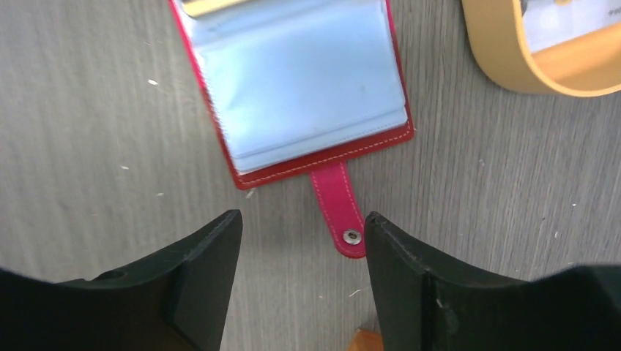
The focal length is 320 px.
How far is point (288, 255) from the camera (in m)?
0.195
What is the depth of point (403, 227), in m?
0.195
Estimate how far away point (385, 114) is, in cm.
16.4
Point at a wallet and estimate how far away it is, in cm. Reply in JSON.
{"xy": [294, 58], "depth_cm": 15.4}
